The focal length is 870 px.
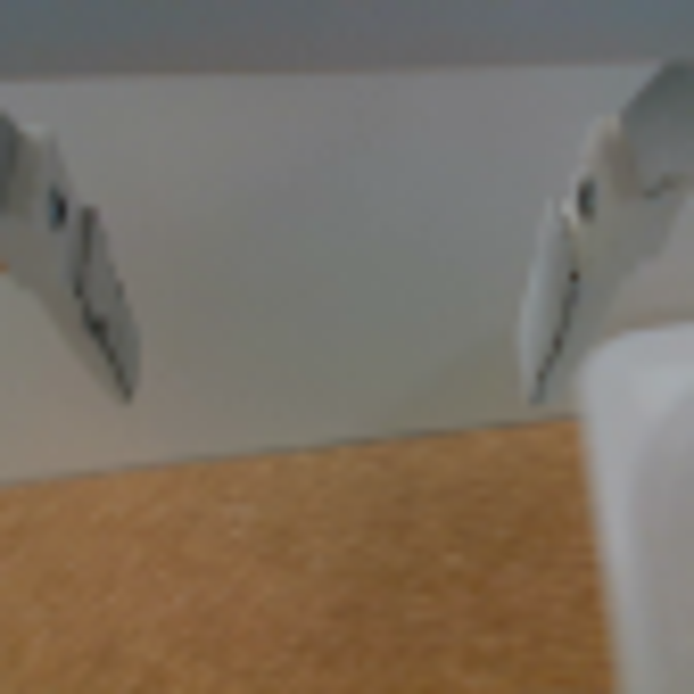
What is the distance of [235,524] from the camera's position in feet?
1.467

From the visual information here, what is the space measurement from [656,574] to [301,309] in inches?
8.06

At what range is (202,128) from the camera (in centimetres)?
34.7

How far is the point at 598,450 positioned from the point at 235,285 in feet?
0.611

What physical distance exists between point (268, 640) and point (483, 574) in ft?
0.332

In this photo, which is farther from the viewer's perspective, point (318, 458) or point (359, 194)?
point (318, 458)

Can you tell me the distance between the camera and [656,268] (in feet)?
1.196

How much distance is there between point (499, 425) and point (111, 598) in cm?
21.3

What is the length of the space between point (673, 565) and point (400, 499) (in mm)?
174

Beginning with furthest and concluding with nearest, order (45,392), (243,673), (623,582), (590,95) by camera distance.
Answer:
1. (45,392)
2. (243,673)
3. (590,95)
4. (623,582)

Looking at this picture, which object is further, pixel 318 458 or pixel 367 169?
pixel 318 458

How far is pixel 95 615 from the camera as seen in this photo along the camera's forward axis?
1.421 feet

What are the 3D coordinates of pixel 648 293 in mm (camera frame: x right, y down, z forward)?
(125, -23, 372)

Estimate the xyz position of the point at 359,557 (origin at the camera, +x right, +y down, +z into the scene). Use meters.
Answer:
(0.002, 0.099, 0.409)

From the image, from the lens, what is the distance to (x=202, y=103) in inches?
13.39

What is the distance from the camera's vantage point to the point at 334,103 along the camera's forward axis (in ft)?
1.096

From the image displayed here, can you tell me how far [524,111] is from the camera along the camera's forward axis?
32.8cm

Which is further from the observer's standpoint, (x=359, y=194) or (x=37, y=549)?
(x=37, y=549)

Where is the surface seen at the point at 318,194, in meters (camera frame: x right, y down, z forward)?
(-0.015, -0.064, 0.361)

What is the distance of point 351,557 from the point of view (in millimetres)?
410

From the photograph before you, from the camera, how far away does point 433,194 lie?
1.164ft

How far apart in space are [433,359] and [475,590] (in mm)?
108

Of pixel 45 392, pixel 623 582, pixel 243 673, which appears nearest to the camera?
pixel 623 582
